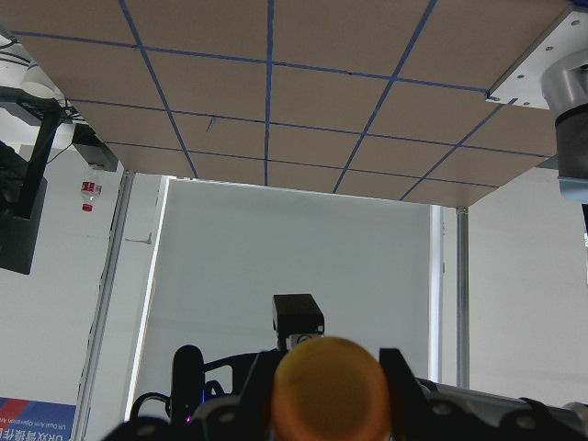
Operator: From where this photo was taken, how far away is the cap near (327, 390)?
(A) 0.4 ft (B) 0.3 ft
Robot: A
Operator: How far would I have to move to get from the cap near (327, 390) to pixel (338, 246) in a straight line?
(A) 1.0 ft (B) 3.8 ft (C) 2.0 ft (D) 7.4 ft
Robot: D
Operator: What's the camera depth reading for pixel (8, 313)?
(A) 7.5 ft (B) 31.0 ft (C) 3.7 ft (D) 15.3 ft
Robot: A
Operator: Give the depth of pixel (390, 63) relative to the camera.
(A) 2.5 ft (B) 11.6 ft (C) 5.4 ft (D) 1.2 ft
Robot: A
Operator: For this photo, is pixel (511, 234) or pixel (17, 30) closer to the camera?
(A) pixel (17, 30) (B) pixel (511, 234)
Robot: A
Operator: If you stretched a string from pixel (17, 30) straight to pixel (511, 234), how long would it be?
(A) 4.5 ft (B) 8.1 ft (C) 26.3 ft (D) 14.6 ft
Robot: B
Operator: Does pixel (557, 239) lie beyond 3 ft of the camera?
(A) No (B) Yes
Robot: B
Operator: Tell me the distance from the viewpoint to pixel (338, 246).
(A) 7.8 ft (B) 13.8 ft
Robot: A
